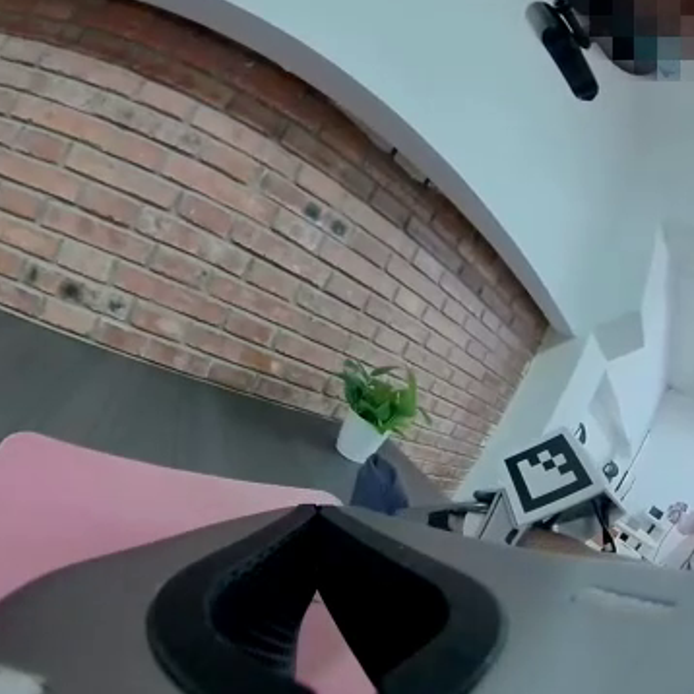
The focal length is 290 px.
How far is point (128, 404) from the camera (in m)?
0.405
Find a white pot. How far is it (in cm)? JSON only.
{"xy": [359, 439], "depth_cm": 59.1}
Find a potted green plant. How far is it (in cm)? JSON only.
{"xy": [380, 402], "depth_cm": 60.5}
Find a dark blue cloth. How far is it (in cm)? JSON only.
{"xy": [377, 487], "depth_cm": 29.9}
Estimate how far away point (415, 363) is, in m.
0.843
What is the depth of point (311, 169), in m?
0.556
